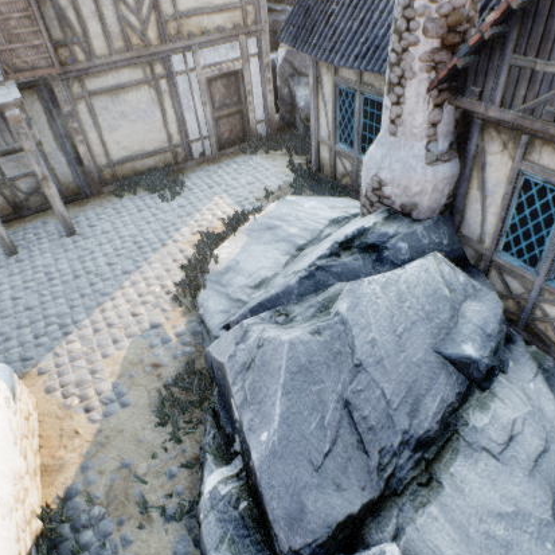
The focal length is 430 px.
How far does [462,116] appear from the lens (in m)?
6.49

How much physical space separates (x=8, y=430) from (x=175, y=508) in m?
2.32

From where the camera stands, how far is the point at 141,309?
817 centimetres

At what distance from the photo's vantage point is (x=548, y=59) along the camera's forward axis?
200 inches

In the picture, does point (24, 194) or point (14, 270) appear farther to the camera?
point (24, 194)

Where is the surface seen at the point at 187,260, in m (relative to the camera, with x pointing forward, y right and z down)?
(9.06, -1.89, -0.31)

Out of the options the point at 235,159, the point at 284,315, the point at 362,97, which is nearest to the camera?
the point at 284,315

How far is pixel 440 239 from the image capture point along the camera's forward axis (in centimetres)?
714

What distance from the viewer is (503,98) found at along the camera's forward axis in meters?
5.68

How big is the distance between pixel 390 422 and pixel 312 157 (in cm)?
842

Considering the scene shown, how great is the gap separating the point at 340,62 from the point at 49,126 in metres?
7.19

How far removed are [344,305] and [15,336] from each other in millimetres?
6253

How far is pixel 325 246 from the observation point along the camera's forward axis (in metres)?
6.57

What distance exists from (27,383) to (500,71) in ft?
26.8

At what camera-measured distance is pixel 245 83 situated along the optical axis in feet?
42.5

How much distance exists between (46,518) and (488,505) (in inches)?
207

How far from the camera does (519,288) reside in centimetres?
655

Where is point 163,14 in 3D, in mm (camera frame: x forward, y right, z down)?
(11178, -2784, -6284)

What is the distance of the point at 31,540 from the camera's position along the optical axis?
15.0 feet

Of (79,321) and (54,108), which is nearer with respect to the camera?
(79,321)

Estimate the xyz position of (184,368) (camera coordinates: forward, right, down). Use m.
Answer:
(6.88, -1.52, 1.52)

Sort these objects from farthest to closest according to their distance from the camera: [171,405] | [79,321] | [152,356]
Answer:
[79,321]
[152,356]
[171,405]

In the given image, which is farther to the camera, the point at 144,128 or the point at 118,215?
the point at 144,128
